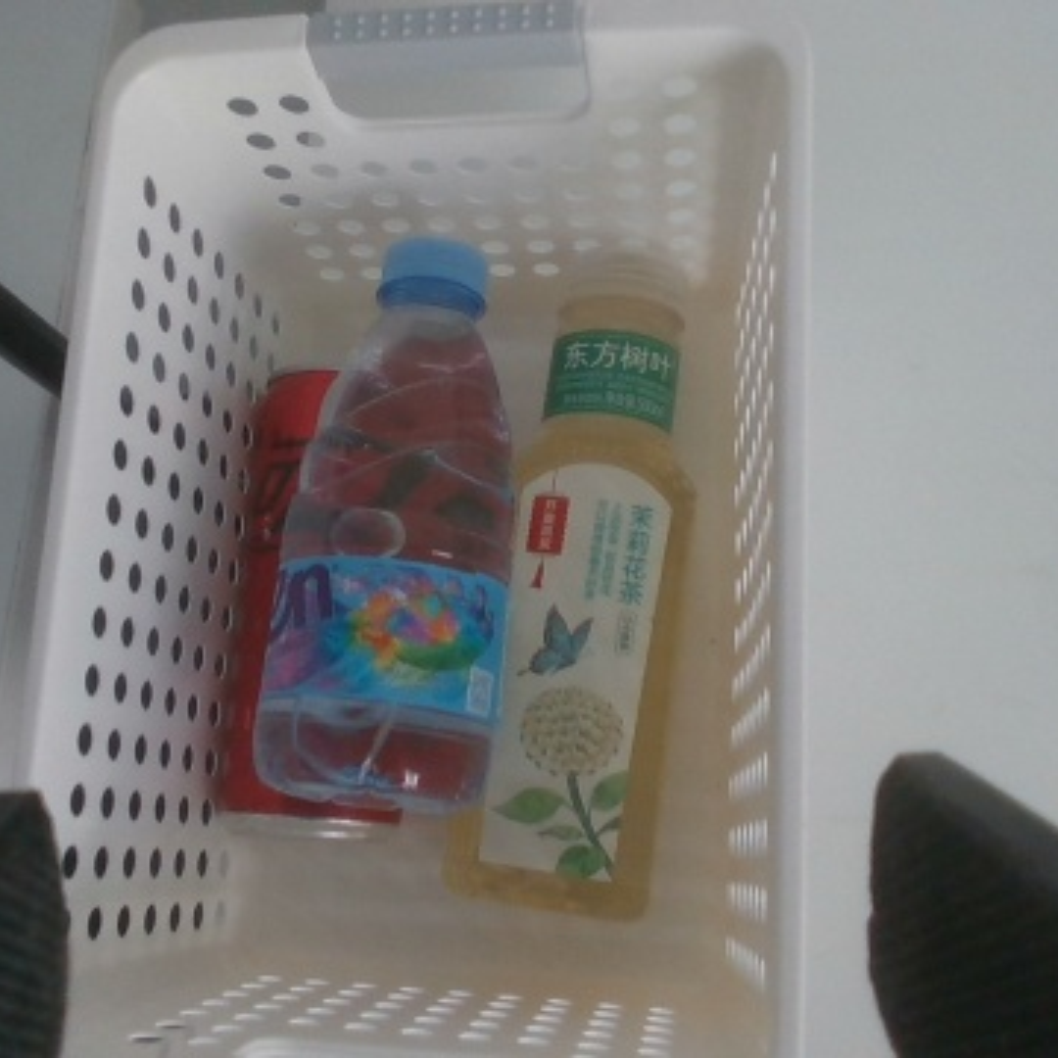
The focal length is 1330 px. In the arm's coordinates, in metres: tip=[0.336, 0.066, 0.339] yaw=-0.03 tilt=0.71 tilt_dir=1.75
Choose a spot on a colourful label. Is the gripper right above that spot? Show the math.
Colourful label: pixel (389, 627)
Going straight down, the gripper lands at: (659, 919)
Gap right in the picture ≈ -0.055 m
Gap up in the picture ≈ 0.069 m
Picture right, in the arm's axes = (cos(yaw), sin(yaw)) = (cos(-0.03), sin(-0.03)) = (1.000, -0.030)
Picture up, in the arm's axes = (-sin(yaw), cos(yaw)) = (0.030, 1.000)
Move = gap right * picture right + gap up * picture up = -0.055 * (1.000, -0.030) + 0.069 * (0.030, 1.000) = (-0.053, 0.071) m
Target = tip + move = (0.336, 0.066) + (-0.053, 0.071) = (0.283, 0.137) m
Length of the move = sqrt((-0.053)^2 + 0.071^2) = 0.089 m
Lined up (within 0.02 m)? 0.089 >= 0.02, so no
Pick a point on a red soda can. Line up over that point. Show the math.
Red soda can: pixel (283, 430)
Going straight down, the gripper lands at: (659, 919)
Gap right in the picture ≈ -0.106 m
Gap up in the picture ≈ 0.157 m
Picture right, in the arm's axes = (cos(yaw), sin(yaw)) = (cos(-0.03), sin(-0.03)) = (1.000, -0.030)
Picture up, in the arm's axes = (-sin(yaw), cos(yaw)) = (0.030, 1.000)
Move = gap right * picture right + gap up * picture up = -0.106 * (1.000, -0.030) + 0.157 * (0.030, 1.000) = (-0.101, 0.160) m
Target = tip + move = (0.336, 0.066) + (-0.101, 0.160) = (0.235, 0.226) m
Length of the move = sqrt((-0.101)^2 + 0.160^2) = 0.189 m
Already lined up (within 0.02 m)? 0.189 >= 0.02, so no
